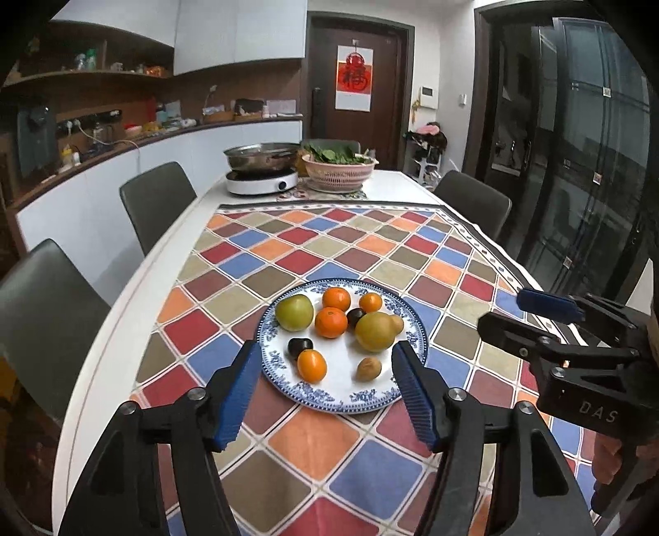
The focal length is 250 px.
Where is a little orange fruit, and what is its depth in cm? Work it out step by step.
Pixel: (330, 319)
Edges: (314, 322), (347, 322)
Span in the image = 347 − 314 = 33 px
Real span ≈ 4.1 cm
Depth = focal length × real span ÷ span in the image = 250 × 4.1 ÷ 33 = 31.1 cm
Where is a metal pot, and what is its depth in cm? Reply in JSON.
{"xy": [259, 157], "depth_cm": 67.5}
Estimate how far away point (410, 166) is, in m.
2.094
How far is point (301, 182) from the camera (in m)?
0.903
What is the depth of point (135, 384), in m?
0.233
